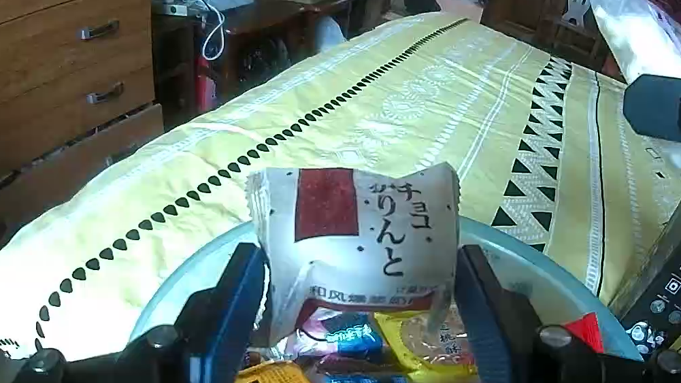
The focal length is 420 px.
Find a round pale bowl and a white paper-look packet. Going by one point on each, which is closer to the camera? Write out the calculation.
Round pale bowl: at (529, 260), depth ≈ 30.9 cm
White paper-look packet: at (359, 239), depth ≈ 10.0 cm
Depths: 10.0 < 30.9
Closer: white paper-look packet
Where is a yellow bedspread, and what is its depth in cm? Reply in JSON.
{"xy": [461, 103], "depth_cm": 76.5}
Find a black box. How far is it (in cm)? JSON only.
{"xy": [679, 280], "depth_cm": 30.1}
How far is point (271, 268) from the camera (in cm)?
10.4
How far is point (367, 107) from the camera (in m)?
0.682
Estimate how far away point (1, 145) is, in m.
0.702
